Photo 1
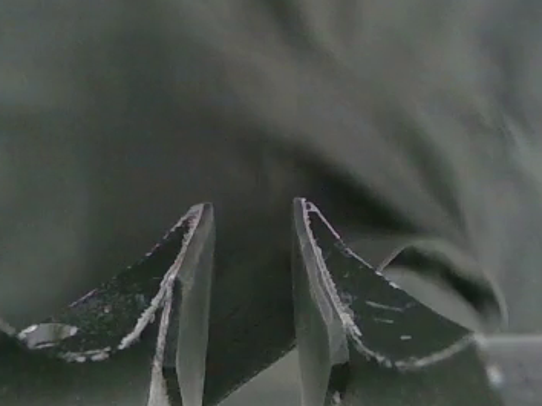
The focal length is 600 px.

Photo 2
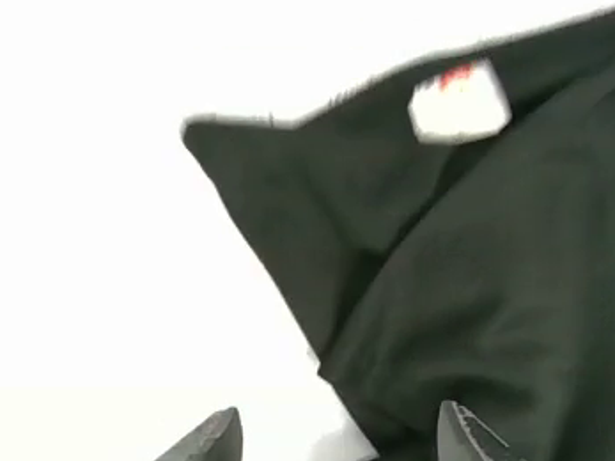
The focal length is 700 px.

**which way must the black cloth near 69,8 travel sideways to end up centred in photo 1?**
right

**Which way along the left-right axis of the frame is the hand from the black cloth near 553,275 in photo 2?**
left

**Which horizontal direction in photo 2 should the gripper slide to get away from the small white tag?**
left

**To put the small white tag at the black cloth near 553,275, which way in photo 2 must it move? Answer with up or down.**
down

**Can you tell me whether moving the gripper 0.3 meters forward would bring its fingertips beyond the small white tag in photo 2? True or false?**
true

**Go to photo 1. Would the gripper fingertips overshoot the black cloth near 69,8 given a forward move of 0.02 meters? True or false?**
false

